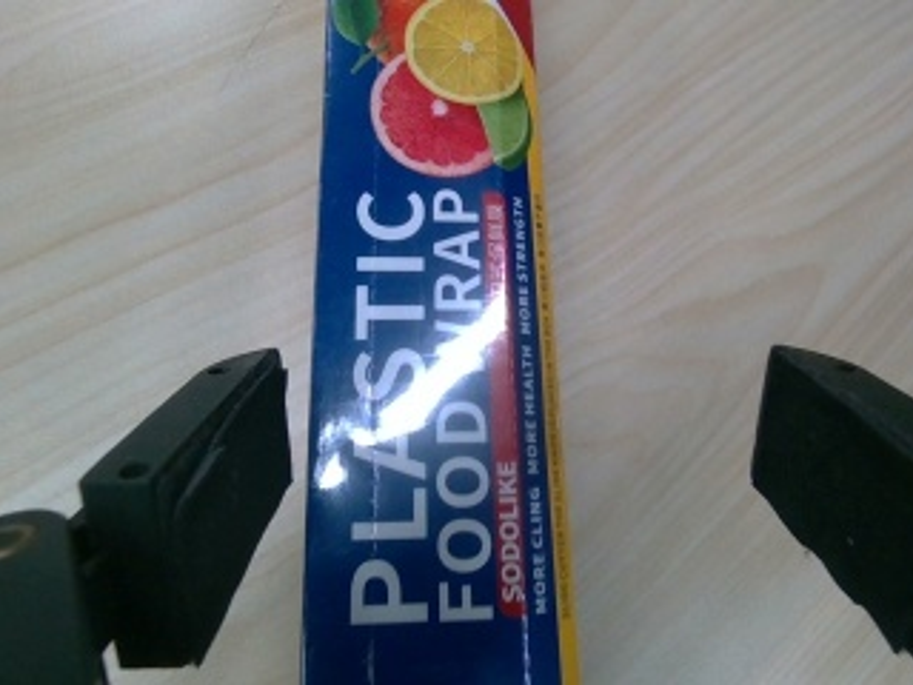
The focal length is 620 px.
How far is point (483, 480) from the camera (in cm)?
11.6
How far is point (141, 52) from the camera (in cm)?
18.6
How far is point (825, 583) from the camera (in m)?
0.183
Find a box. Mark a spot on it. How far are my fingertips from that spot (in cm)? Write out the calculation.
Where the fingertips would meet: at (515, 384), depth ≈ 11.4 cm
Box: at (437, 606), depth ≈ 10.9 cm
Forward = object depth - fingertip depth = 10.9 - 11.4 = -0.5 cm
Right of the fingertips ≈ -1.4 cm
Down from the fingertips ≈ 3.9 cm
Distance = √(forward² + right² + down²) = √((-0.5)² + (-1.4)² + 3.9²) = 4.2 cm
